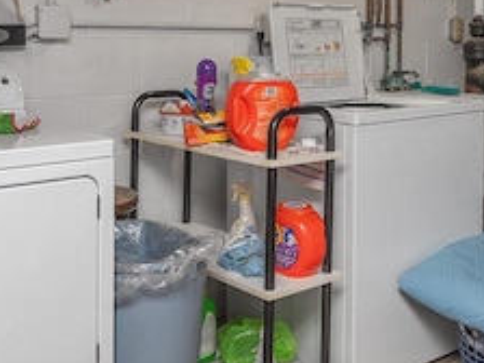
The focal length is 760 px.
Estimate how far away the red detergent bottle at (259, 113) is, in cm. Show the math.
Edges: (261, 76), (261, 152)
True size ≈ 21.6 cm
Size in pixels = 152 - 76 = 76 px
Distance = focal length · true size / size in pixels = 760 · 21.6 / 76 = 216.0 cm
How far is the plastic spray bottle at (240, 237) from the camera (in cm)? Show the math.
Edges: (241, 184), (241, 276)
True size ≈ 27.5 cm
Size in pixels = 276 - 184 = 92 px
Distance = focal length · true size / size in pixels = 760 · 27.5 / 92 = 227.2 cm
